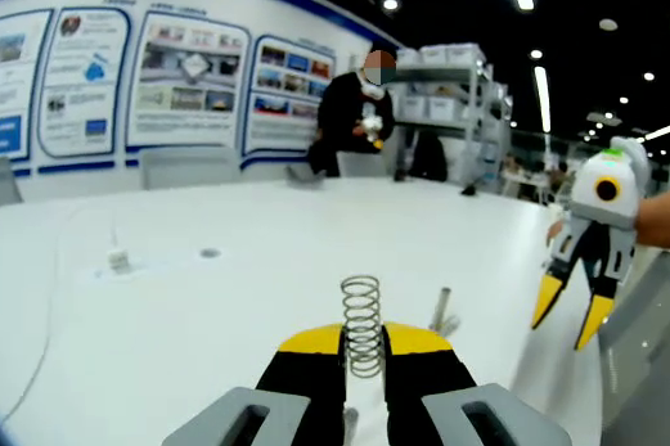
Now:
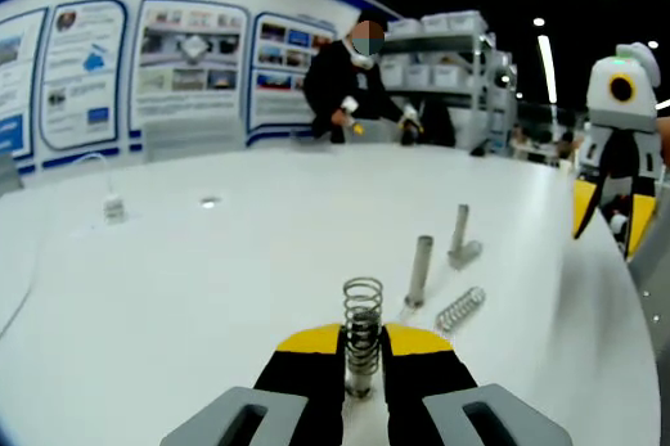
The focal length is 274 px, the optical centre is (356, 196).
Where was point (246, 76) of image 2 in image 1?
[244, 99]
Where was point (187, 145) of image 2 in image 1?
[183, 175]
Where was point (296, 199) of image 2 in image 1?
[291, 257]
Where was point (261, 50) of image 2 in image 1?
[260, 73]
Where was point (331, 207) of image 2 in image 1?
[324, 268]
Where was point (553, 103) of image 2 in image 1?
[547, 132]
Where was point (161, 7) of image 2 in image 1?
[164, 21]
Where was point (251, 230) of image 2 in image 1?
[251, 295]
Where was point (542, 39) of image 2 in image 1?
[538, 70]
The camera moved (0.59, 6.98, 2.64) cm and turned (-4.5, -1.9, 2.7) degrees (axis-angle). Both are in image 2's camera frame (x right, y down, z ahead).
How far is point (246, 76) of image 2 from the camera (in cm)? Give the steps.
Match in image 1: (244, 99)
Lens distortion: too large to triangulate
Estimated depth ≈ 197.0 cm
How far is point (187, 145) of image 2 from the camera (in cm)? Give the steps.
Match in image 1: (183, 175)
Lens distortion: too large to triangulate
Estimated depth ≈ 86.0 cm
